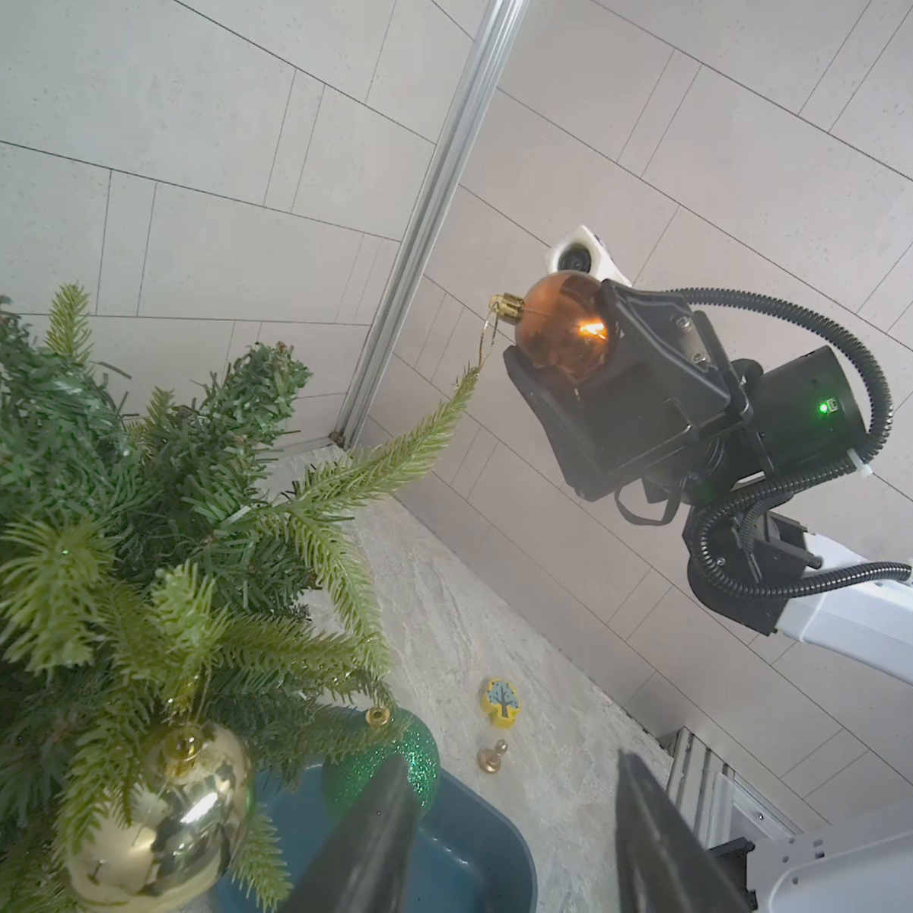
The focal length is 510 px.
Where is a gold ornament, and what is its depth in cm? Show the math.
Position in the image: (147, 866)
Edge pixels: (132, 800), (225, 870)
Apparent size = √((225 - 132)² + (870 - 800)²) = 116 px
True size ≈ 4.0 cm
Distance = focal length × true size / apparent size = 510 × 4.0 / 116 = 17.6 cm
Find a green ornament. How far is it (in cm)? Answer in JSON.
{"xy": [345, 774], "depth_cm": 23.2}
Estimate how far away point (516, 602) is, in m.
0.84
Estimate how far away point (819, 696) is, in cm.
67.6
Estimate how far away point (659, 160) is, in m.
0.61
